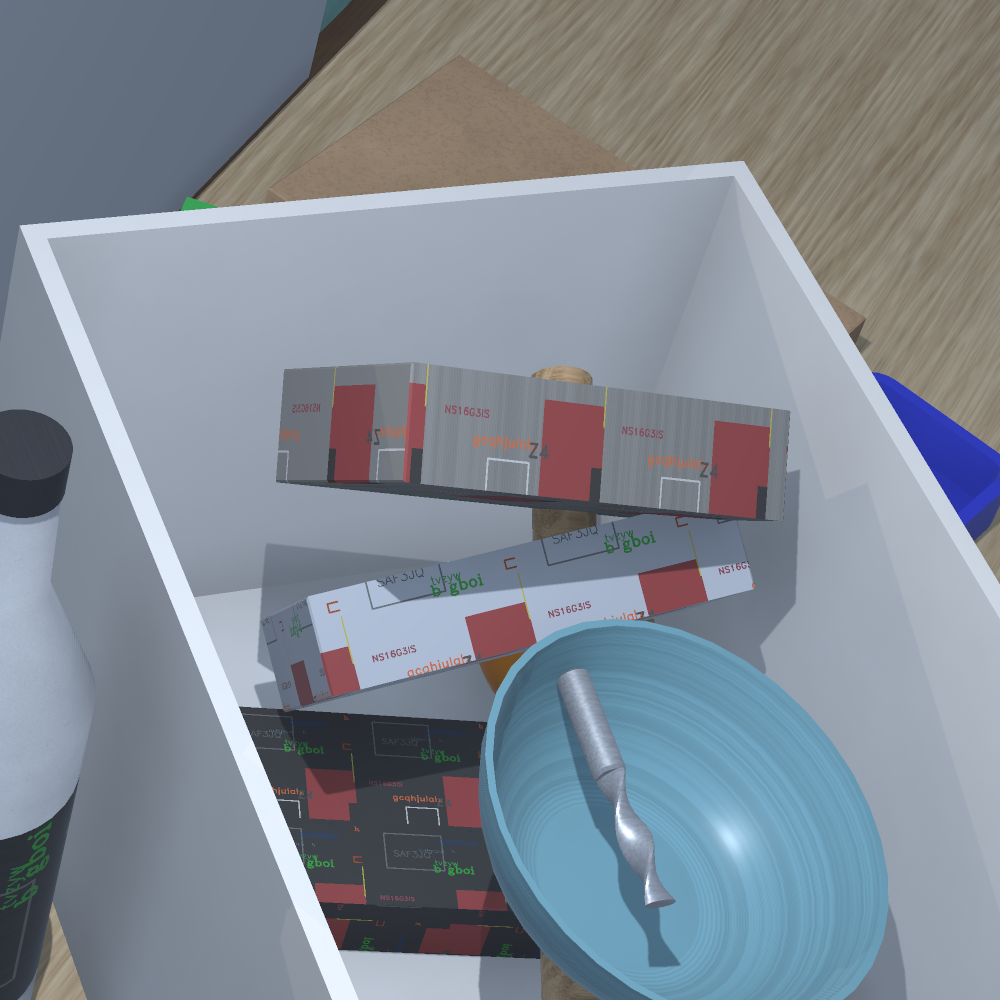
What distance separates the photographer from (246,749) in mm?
1046

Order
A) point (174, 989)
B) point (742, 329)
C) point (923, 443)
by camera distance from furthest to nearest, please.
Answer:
point (923, 443), point (742, 329), point (174, 989)

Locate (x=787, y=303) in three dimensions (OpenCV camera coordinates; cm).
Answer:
(11.2, -7.7, 127.7)

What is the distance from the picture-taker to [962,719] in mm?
1196

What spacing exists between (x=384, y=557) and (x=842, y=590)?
23.1cm

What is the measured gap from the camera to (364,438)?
1.151 metres

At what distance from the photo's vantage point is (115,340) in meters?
1.242

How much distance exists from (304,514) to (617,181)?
199mm

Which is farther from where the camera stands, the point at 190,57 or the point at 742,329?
the point at 190,57

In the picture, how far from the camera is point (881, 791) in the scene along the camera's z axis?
1256 mm

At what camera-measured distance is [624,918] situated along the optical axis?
3.890ft

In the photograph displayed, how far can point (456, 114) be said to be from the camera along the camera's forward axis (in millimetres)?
1585

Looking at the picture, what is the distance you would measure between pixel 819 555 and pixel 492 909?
18.7cm

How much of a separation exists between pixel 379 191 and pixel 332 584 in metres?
0.224

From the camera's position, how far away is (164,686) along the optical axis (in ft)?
3.608

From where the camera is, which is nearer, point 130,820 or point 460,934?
point 130,820

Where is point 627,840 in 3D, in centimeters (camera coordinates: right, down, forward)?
(4.5, 12.0, 115.6)
